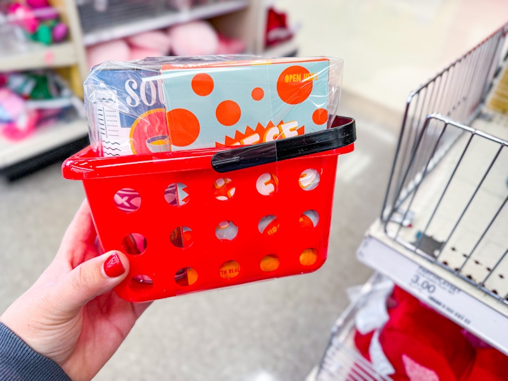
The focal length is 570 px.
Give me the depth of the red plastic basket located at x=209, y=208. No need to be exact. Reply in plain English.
Relative to the camera, the red plastic basket located at x=209, y=208 sits at a depth of 37 centimetres.

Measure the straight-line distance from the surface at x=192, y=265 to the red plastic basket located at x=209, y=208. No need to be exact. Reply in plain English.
Going straight from the surface at x=192, y=265 to the red plastic basket located at x=209, y=208 covers 5 centimetres.

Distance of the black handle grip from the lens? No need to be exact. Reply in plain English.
The scene depth at the black handle grip is 35 centimetres.

